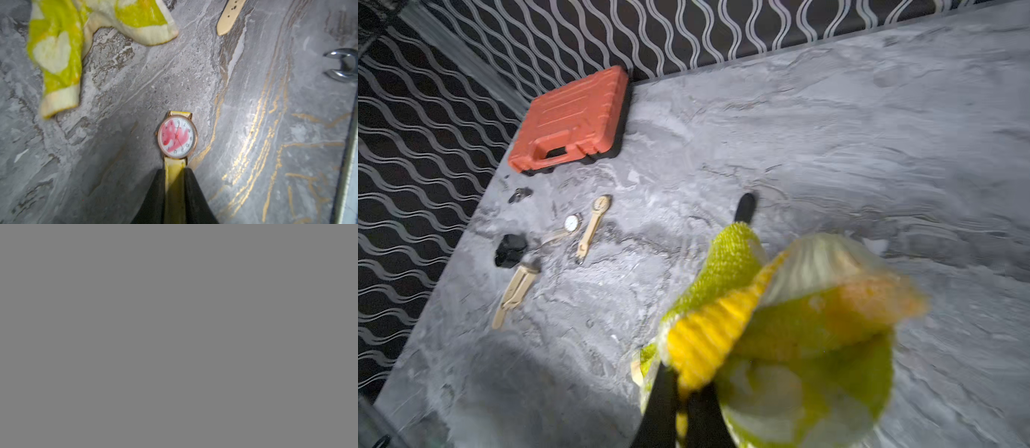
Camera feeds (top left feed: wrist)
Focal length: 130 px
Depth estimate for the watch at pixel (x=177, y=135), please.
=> Somewhere near 98 millimeters.
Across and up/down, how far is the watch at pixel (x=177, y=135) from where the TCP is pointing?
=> Translate 0 millimeters to the right and 25 millimeters up.
